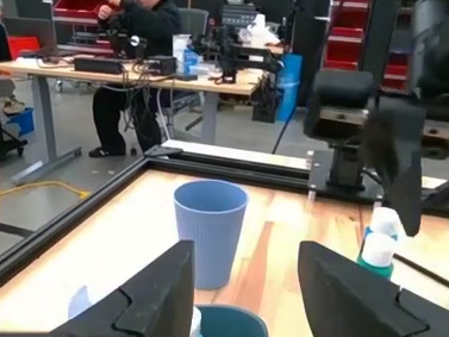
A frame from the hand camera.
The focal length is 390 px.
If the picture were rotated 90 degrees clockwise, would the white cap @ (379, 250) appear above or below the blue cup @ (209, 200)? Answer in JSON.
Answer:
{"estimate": "below"}
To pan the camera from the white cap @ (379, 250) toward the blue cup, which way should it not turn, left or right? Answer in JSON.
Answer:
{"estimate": "right"}
